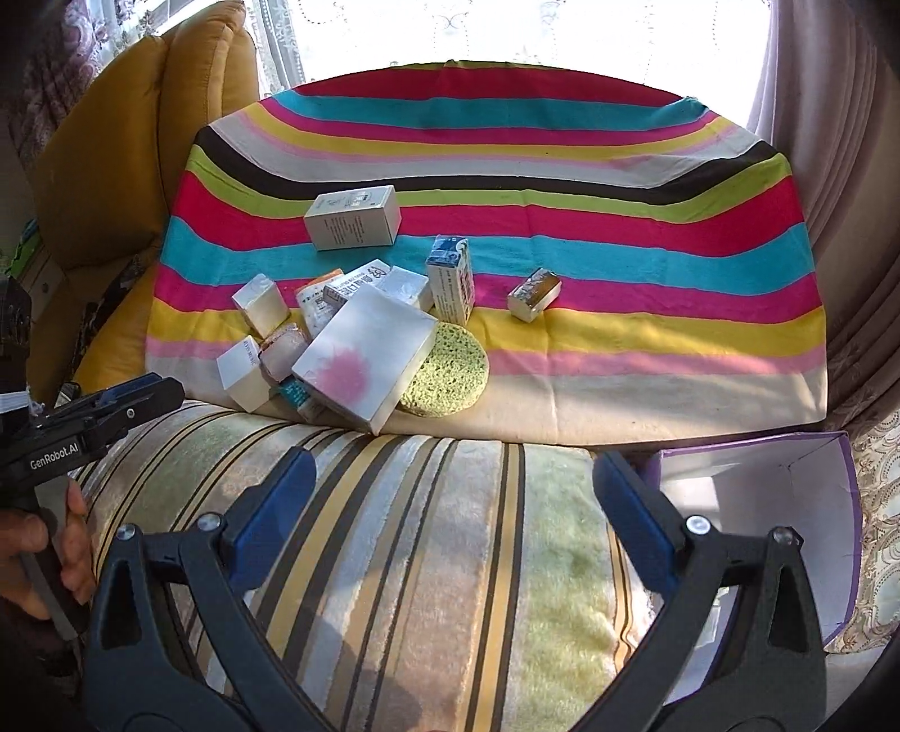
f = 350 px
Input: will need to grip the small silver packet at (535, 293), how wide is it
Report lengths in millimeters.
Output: It's about 29 mm across.
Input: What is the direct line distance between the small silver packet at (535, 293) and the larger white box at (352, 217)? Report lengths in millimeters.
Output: Somewhere around 204 mm.
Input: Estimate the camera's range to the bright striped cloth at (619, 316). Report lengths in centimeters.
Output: Roughly 29.7 cm from the viewpoint.
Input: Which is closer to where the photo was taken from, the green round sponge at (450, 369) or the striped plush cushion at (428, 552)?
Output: Should be the striped plush cushion.
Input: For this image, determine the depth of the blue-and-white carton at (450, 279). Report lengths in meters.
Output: About 0.250 m.
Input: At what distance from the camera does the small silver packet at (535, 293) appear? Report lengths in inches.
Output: I'd estimate 11.1 in.
